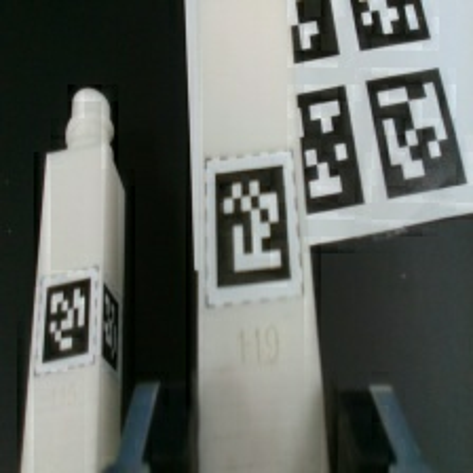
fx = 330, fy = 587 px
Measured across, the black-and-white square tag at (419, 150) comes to 0.045 m.
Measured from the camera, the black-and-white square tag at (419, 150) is 0.200 m away.
